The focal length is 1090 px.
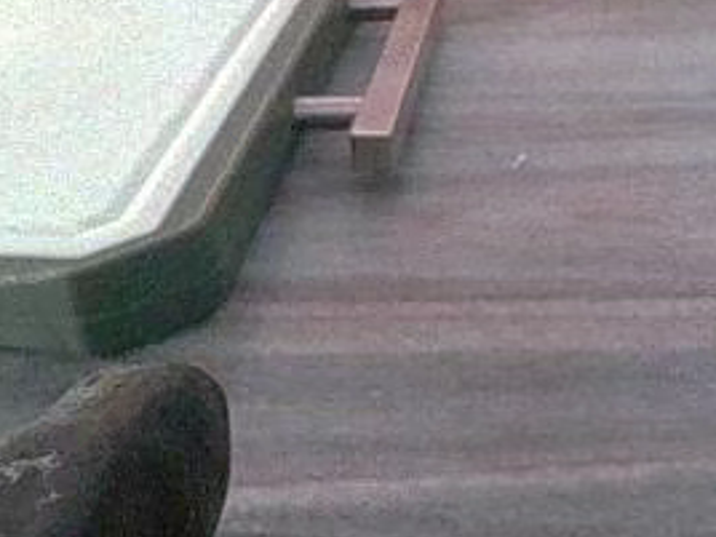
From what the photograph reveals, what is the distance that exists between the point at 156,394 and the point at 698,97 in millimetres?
273

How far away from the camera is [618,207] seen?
0.896 feet

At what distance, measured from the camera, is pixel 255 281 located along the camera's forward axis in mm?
253

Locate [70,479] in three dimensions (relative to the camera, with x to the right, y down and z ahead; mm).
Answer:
(-19, 14, 74)

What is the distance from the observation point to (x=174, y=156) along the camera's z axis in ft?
0.86

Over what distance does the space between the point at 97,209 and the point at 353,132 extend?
72 mm

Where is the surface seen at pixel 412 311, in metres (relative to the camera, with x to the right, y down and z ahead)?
(0.012, 0.010, 0.239)

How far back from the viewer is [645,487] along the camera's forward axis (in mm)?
188

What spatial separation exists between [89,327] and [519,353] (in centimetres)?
8.8

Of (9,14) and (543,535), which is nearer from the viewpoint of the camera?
(543,535)

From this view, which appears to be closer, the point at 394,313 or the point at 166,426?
the point at 166,426

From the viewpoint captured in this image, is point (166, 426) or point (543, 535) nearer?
point (166, 426)

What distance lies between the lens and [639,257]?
253 mm

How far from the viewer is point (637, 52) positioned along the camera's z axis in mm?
361

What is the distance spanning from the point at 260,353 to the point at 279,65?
0.11 metres

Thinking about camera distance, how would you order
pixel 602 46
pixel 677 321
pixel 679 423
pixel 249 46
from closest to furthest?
1. pixel 679 423
2. pixel 677 321
3. pixel 249 46
4. pixel 602 46

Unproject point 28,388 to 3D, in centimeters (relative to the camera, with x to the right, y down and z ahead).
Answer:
(-6.6, 2.5, 22.4)

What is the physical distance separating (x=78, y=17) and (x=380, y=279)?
0.16 m

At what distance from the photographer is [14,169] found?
10.32 inches

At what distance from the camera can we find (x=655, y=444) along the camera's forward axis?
19.7 cm

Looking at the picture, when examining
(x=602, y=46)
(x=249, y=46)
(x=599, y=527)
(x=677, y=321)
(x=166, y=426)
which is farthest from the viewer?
(x=602, y=46)

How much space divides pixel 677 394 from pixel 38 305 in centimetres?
12.9

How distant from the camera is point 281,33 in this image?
33.1 centimetres
